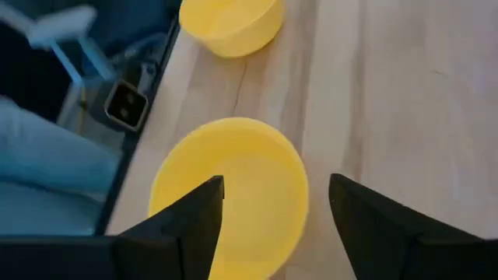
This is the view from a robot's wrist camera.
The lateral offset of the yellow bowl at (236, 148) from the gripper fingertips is 22 mm to the left.
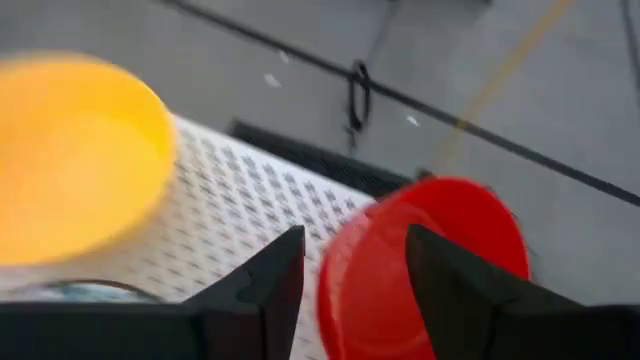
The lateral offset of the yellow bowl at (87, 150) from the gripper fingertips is 152 mm to the left.
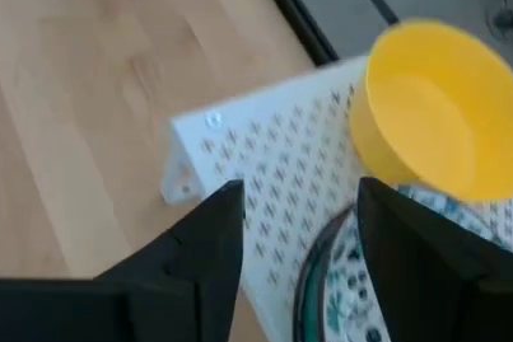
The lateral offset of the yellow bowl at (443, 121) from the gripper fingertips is 111 mm to the right.
